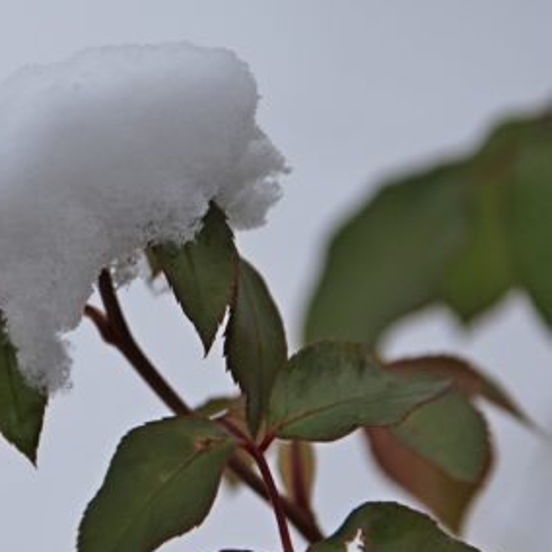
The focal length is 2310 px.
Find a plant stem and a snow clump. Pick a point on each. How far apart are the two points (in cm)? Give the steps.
Plant stem: at (173, 401), depth ≈ 51.1 cm
Snow clump: at (102, 179), depth ≈ 45.6 cm
Offset across the image ≈ 5.0 cm
Depth offset = 51.1 - 45.6 = 5.5 cm
Straight-line distance = √(offset across the image² + depth offset²) = √(5.0² + 5.5²) = 7.4 cm
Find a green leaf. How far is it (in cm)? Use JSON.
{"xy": [341, 393], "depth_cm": 47.8}
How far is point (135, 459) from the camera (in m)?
0.459
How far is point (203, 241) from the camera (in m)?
0.454
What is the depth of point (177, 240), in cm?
45.2
